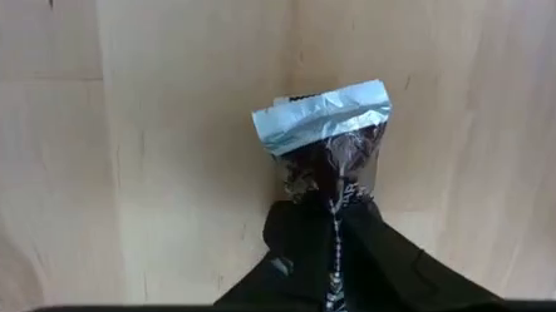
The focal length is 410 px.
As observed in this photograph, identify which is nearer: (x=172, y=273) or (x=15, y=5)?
(x=15, y=5)

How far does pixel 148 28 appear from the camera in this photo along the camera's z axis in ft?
0.290

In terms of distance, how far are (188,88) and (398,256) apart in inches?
2.25

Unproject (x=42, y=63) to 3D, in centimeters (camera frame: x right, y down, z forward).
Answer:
(-5.0, -2.0, 9.0)

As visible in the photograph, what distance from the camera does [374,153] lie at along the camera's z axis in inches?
3.72

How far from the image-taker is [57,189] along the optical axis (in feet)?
0.330

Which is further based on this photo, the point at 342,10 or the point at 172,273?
the point at 172,273

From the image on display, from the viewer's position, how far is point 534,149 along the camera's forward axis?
0.104 m

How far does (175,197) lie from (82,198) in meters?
0.022

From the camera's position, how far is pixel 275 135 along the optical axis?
0.087 m

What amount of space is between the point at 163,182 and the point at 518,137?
0.091 m

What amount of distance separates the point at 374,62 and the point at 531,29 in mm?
38

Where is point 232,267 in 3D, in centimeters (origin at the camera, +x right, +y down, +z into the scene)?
(-1.2, 3.0, 11.2)

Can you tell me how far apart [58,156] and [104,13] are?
0.035m

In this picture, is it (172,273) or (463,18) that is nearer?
(463,18)

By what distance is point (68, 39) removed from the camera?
3.47 inches

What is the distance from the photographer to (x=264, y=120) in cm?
8.7

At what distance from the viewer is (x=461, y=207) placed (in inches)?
4.31

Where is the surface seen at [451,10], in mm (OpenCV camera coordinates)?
(39, -33, 90)

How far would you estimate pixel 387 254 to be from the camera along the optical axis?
75mm
